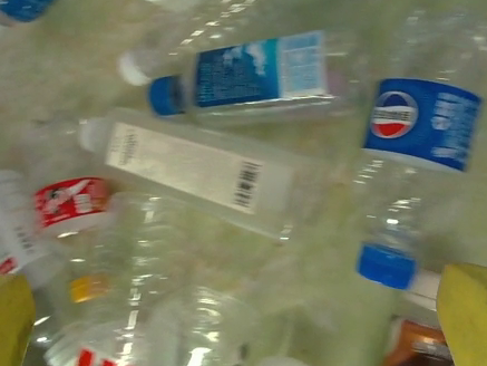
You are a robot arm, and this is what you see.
Q1. Pick the item nearer the photo's right edge: the blue-labelled bottle @ 427,103 or the white-labelled bottle @ 308,75?
A1. the blue-labelled bottle

Q2. If x runs from the photo's left edge rightward, is the white-labelled bottle @ 308,75's x minus the blue-labelled bottle @ 427,103's x negative?
A2. yes

